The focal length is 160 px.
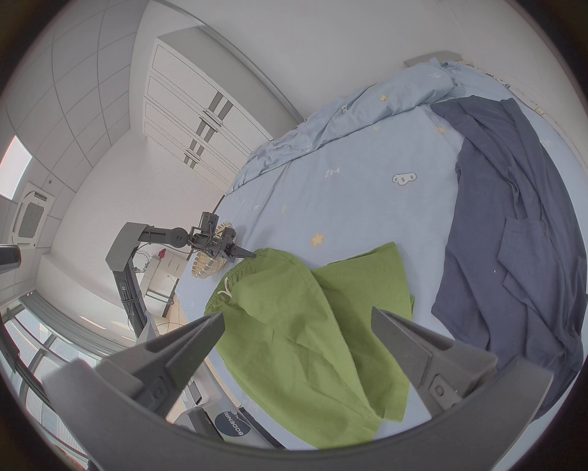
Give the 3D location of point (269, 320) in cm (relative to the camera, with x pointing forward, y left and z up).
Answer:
(25.9, 4.2, -14.9)

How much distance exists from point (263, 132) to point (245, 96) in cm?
37.1

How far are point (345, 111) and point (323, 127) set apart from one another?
0.12 metres

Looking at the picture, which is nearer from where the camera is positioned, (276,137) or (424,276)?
(424,276)

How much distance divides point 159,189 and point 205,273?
10.452 feet

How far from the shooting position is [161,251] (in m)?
2.56

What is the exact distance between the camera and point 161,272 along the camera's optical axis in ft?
8.34

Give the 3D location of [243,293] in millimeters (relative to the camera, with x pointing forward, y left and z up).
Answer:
(324, 108, -125)

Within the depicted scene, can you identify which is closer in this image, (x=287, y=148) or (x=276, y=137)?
(x=287, y=148)

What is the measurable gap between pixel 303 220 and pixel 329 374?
0.35 meters

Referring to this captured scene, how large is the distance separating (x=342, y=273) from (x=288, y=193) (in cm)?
41.7

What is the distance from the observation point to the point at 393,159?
12.88 inches

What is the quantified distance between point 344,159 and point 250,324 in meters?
0.54

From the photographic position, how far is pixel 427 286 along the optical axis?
17.5 centimetres

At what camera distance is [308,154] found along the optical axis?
0.66 metres

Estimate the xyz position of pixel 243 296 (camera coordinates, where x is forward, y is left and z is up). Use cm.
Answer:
(31.9, 10.6, -13.1)

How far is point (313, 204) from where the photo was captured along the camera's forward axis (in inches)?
17.49

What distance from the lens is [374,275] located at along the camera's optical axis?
0.701ft

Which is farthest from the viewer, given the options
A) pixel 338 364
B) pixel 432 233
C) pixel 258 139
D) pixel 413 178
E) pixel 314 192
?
pixel 258 139

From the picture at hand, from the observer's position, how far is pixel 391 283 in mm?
193

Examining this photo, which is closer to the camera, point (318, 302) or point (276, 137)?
point (318, 302)

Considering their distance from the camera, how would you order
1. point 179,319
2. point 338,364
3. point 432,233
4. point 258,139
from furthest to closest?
1. point 179,319
2. point 258,139
3. point 432,233
4. point 338,364

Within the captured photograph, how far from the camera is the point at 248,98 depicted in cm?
109.0
